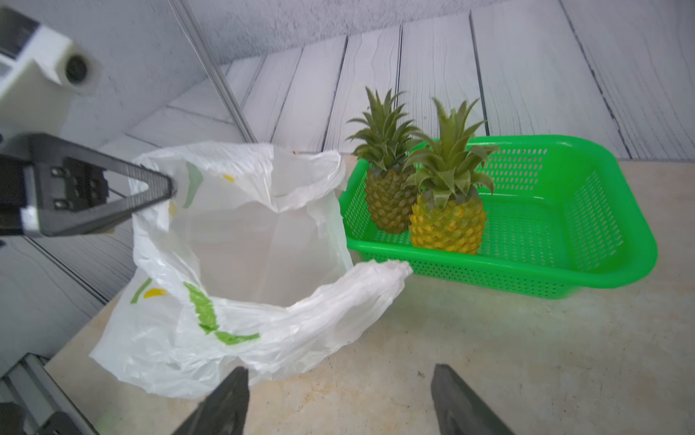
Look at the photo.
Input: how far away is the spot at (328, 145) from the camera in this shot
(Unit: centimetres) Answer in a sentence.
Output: The camera sees the spot at (328, 145) at a depth of 73.1 centimeters.
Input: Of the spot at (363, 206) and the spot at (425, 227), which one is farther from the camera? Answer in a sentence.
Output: Looking at the spot at (425, 227) and the spot at (363, 206), the one further back is the spot at (363, 206).
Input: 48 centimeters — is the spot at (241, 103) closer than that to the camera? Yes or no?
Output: No
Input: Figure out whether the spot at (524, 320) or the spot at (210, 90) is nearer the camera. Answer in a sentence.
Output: Of the spot at (210, 90) and the spot at (524, 320), the lower depth value goes to the spot at (524, 320).
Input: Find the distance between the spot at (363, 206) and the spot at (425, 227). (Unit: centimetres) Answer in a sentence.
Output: From the spot at (363, 206) to the spot at (425, 227) it is 15.4 centimeters.
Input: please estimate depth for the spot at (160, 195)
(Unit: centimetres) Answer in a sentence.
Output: Looking through the camera, the spot at (160, 195) is about 18.8 centimeters away.
